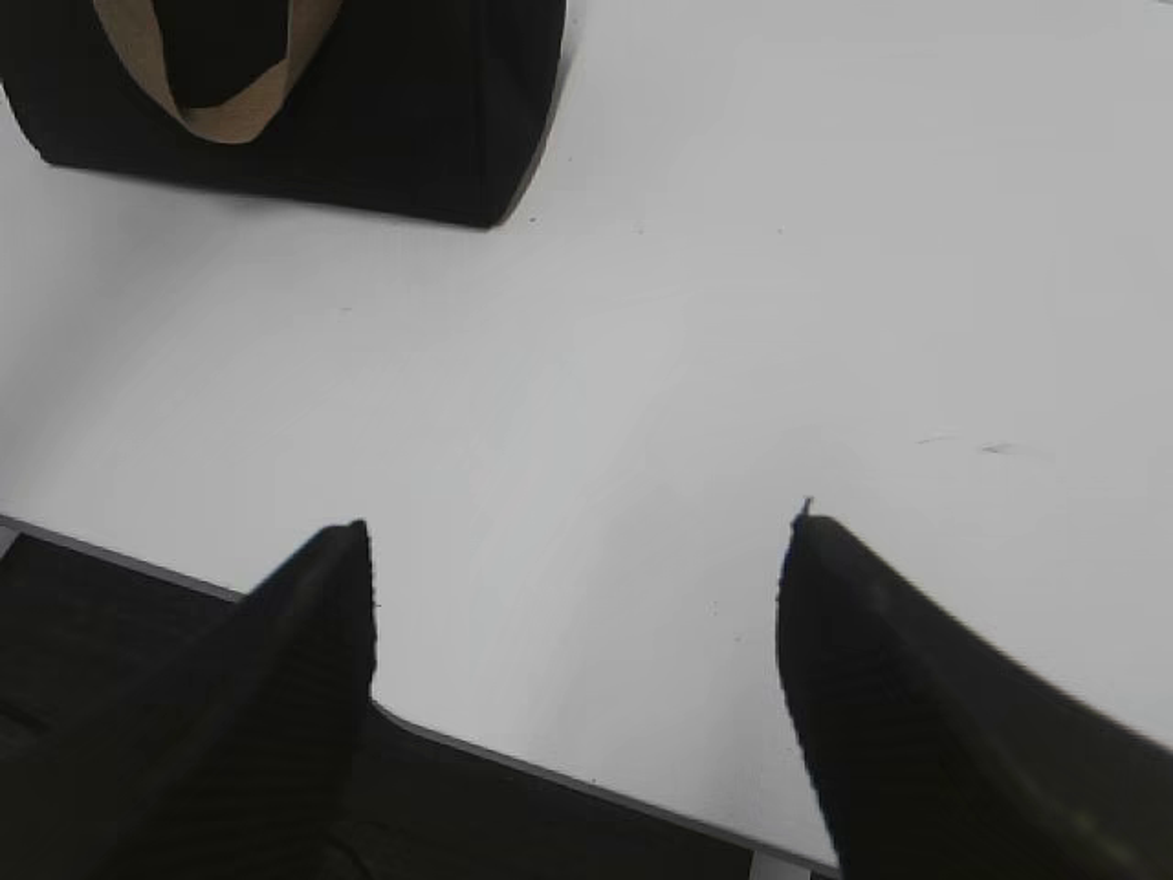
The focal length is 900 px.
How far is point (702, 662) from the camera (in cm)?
32.1
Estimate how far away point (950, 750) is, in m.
0.073
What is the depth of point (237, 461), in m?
0.370
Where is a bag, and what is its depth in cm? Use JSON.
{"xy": [367, 110], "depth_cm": 40.5}
